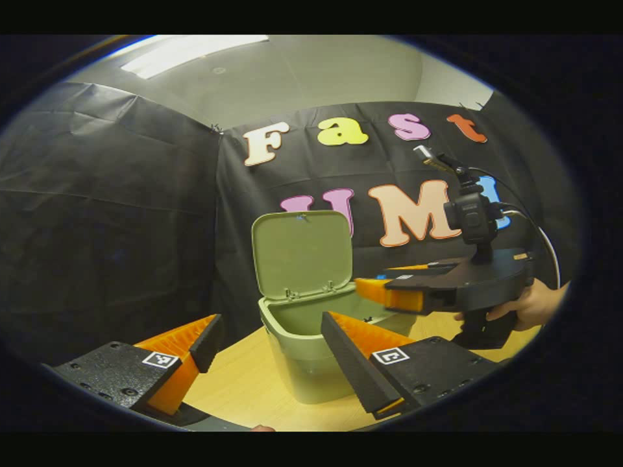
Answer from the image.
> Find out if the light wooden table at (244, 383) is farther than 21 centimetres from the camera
yes
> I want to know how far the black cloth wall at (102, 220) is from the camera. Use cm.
Approximately 36.1 centimetres.
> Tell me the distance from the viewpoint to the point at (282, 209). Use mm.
Estimated at 884 millimetres.
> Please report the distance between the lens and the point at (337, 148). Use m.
It's roughly 0.874 metres from the lens.
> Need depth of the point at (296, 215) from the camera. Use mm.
I'd estimate 371 millimetres.
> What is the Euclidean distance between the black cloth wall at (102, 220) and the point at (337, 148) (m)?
Approximately 0.980 metres.
